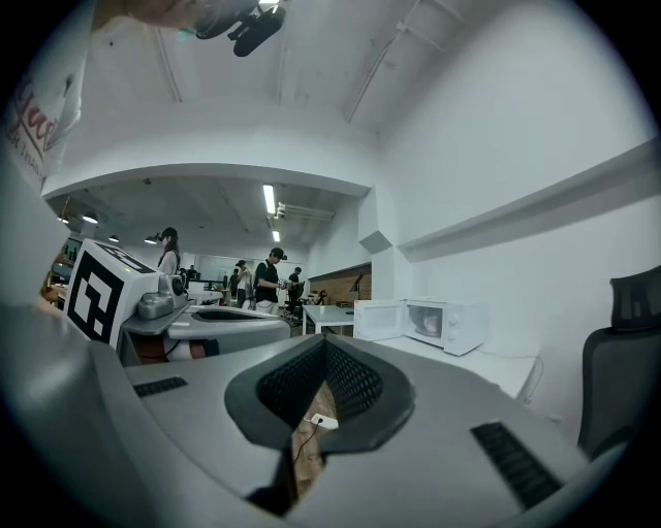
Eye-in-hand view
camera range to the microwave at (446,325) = 0.64 m
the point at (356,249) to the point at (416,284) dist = 1.22 m
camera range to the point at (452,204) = 0.83 m
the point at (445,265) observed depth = 1.03 m
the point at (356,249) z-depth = 2.40 m
